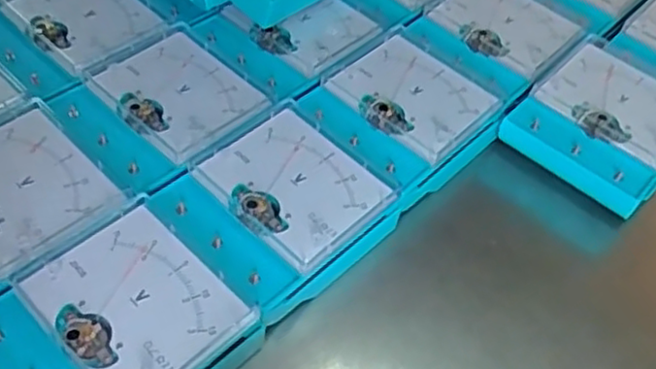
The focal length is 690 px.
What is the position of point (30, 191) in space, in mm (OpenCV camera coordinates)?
(-166, 4, 376)

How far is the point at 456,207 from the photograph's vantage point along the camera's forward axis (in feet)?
1.485

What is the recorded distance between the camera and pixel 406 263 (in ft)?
1.362

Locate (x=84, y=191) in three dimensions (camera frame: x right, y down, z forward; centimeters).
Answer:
(-13.7, 0.4, 38.0)

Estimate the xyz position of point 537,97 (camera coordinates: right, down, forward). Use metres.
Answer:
(0.143, -0.059, 0.476)

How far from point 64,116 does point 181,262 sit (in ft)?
0.446

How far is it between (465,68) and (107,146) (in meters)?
0.249

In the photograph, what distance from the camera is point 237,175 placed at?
1.305ft

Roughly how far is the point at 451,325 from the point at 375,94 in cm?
15.8

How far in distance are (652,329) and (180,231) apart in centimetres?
27.3

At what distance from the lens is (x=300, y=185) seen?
401 millimetres

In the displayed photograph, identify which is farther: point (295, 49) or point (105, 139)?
point (295, 49)

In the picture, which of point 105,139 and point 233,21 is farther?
point 233,21

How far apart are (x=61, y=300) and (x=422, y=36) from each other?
12.28 inches

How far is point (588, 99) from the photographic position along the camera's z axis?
0.474m

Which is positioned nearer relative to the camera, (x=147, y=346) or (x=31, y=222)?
(x=147, y=346)

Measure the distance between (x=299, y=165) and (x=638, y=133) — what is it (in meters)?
0.225

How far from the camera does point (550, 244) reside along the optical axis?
438 mm

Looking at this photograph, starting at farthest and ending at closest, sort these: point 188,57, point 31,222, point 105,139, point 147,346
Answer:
1. point 188,57
2. point 105,139
3. point 31,222
4. point 147,346

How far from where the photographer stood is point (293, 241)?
1.239ft

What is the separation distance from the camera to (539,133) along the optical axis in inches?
18.01

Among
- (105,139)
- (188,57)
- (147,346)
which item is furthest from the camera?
(188,57)

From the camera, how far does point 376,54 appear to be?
0.480 meters
